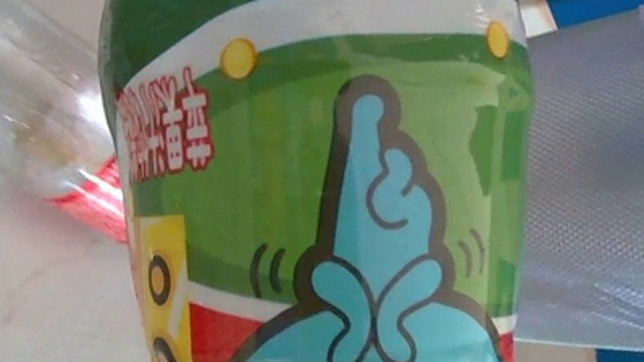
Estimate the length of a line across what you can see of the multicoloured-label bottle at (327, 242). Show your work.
Physical size ≈ 4.5 cm
Edge pixels: (129, 242), (520, 242)
Size in the image = 520 − 129 = 391 px
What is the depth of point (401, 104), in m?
0.063
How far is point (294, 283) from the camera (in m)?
0.062
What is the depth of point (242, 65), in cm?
6.3
